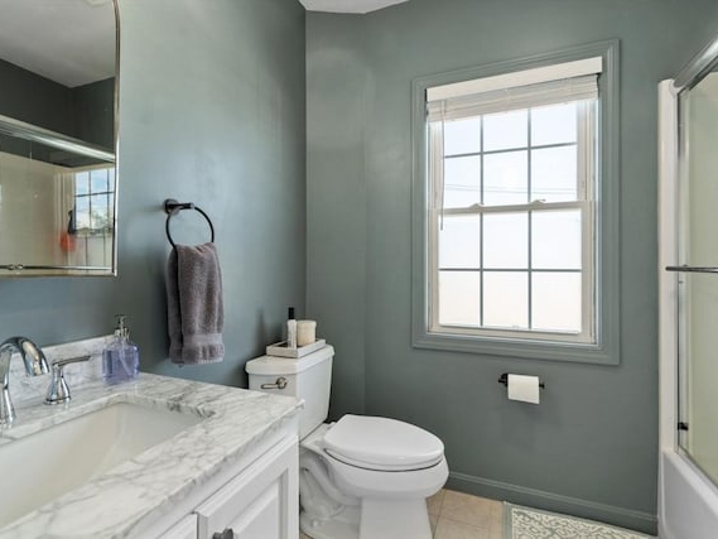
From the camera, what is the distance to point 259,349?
1727 mm

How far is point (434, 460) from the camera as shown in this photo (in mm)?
1422

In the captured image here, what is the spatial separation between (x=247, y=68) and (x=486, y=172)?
124cm

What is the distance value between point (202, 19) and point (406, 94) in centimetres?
104

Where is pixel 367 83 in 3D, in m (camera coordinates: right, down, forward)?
(0.05, -1.01, 2.08)

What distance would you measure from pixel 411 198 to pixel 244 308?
1017 millimetres

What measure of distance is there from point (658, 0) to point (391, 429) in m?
2.13

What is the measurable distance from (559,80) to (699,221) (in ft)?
2.73

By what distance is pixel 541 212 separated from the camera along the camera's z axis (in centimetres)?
186

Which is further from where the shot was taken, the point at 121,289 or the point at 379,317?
the point at 379,317

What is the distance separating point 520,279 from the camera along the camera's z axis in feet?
6.25

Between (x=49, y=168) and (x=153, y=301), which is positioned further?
(x=153, y=301)

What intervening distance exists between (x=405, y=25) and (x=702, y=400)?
215 centimetres

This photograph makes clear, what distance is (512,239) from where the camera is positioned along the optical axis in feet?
6.29

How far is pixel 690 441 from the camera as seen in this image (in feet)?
5.00

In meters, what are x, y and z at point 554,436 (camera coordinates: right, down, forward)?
(0.90, 0.77, 1.79)

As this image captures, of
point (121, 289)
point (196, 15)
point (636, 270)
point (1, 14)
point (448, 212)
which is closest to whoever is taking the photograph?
point (1, 14)

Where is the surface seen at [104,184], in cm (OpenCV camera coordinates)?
(-69, -23, 101)

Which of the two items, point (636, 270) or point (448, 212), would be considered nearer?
point (636, 270)

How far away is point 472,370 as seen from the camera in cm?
191

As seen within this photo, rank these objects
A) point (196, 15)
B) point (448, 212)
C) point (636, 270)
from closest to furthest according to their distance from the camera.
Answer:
point (196, 15)
point (636, 270)
point (448, 212)

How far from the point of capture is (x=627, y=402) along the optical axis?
1.69m

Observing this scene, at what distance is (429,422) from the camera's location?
1981 millimetres
